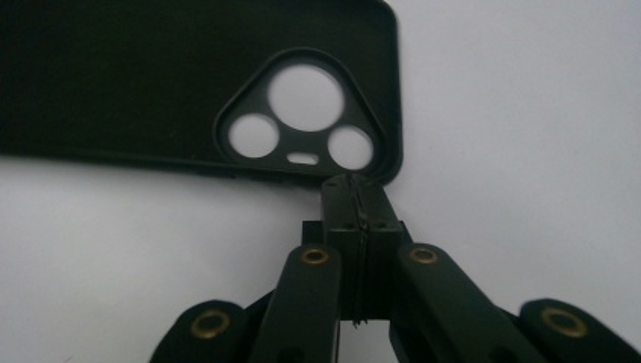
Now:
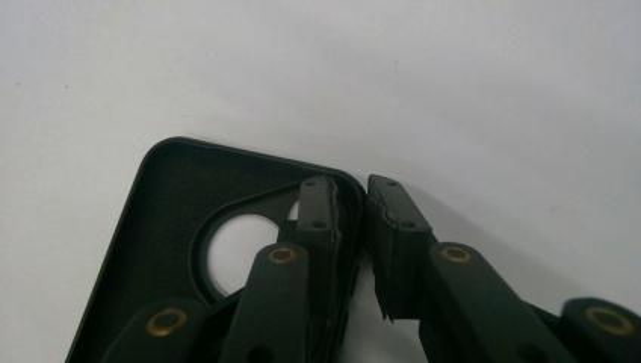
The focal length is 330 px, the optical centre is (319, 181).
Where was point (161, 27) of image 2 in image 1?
out of view
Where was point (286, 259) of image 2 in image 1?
on the gripper
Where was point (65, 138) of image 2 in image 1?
out of view
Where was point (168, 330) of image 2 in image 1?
on the gripper
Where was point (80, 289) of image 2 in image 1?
out of view
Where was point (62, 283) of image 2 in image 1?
out of view
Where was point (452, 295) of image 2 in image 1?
on the gripper
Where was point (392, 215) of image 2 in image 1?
on the gripper
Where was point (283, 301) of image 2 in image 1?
on the gripper
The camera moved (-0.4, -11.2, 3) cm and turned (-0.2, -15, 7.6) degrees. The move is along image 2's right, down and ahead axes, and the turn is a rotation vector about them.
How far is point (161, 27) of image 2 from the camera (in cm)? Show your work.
Match in image 1: out of view, so can't triangulate
Depth ~ 14.3 cm
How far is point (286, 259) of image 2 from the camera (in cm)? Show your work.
Match in image 1: it moves with the camera, so can't triangulate
Depth ~ 6.6 cm
